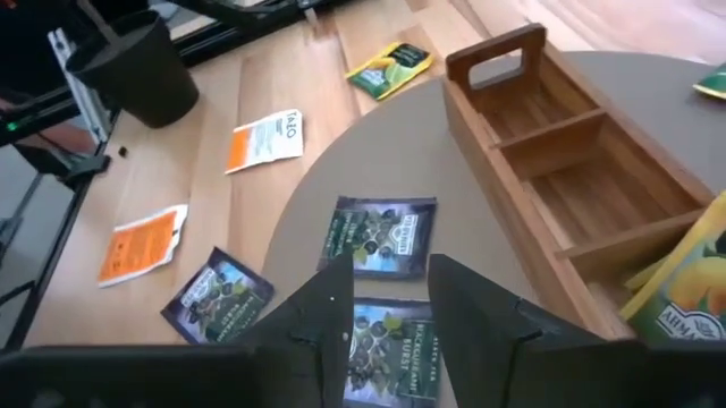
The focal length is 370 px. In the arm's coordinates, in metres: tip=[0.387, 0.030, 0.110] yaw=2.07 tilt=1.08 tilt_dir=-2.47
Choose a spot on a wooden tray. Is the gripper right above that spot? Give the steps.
Wooden tray: at (598, 202)
Going straight down, the gripper lands at: (450, 374)
Offset right in the image ≈ 0.105 m
Offset up in the image ≈ 0.088 m
Image right, in the arm's axes = (cos(yaw), sin(yaw)) = (cos(2.07), sin(2.07)) = (-0.479, 0.878)
Image up, in the arm's axes = (-sin(yaw), cos(yaw)) = (-0.878, -0.479)
Move = offset right × image right + offset up × image up = 0.105 × (-0.479, 0.878) + 0.088 × (-0.878, -0.479) = (-0.128, 0.050) m
Target = tip + move = (0.387, 0.030) + (-0.128, 0.050) = (0.259, 0.080) m
Length of the move = √((-0.128)² + 0.050²) = 0.137 m
Lined up (within 0.02 m)? 0.137 ≥ 0.02, so no
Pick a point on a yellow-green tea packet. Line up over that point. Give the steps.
Yellow-green tea packet: at (402, 61)
Going straight down, the gripper lands at: (450, 374)
Offset right in the image ≈ -0.002 m
Offset up in the image ≈ 0.296 m
Image right, in the arm's axes = (cos(yaw), sin(yaw)) = (cos(2.07), sin(2.07)) = (-0.479, 0.878)
Image up, in the arm's axes = (-sin(yaw), cos(yaw)) = (-0.878, -0.479)
Move = offset right × image right + offset up × image up = -0.002 × (-0.479, 0.878) + 0.296 × (-0.878, -0.479) = (-0.259, -0.144) m
Target = tip + move = (0.387, 0.030) + (-0.259, -0.144) = (0.128, -0.114) m
Length of the move = √((-0.259)² + (-0.144)²) = 0.296 m
Lined up already (within 0.02 m)? 0.296 ≥ 0.02, so no
